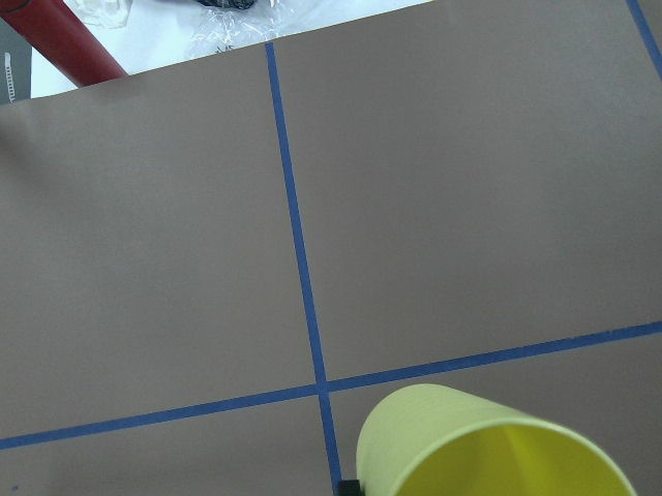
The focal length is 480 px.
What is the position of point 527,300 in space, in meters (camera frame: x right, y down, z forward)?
(0.183, 0.046, 0.450)

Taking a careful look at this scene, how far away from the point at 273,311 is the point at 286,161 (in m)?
0.163

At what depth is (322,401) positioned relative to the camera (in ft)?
1.479

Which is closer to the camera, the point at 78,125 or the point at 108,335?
the point at 108,335

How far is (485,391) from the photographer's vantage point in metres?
0.434

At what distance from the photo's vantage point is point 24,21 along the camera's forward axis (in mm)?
526

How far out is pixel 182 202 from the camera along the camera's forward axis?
1.725 feet

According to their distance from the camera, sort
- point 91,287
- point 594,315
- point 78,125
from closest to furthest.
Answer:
point 594,315 → point 91,287 → point 78,125

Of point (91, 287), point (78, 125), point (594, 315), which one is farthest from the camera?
point (78, 125)

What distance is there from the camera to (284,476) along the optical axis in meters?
0.438

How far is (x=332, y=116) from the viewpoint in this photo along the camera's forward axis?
0.528 meters

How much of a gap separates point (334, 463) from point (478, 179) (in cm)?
30.7

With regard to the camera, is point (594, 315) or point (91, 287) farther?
point (91, 287)

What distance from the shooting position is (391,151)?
507 mm

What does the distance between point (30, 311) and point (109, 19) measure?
0.507m

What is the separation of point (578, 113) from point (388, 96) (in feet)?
0.641

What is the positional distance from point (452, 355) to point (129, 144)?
42.3 cm

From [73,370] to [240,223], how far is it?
0.226 meters

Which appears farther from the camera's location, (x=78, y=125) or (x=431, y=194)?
(x=78, y=125)

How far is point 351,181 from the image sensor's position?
0.505 m

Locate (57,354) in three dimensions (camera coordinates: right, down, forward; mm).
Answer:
(-285, 108, 499)

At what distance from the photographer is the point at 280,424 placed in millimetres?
451

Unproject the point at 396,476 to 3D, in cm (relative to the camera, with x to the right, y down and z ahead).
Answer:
(2.1, 7.2, 15.4)
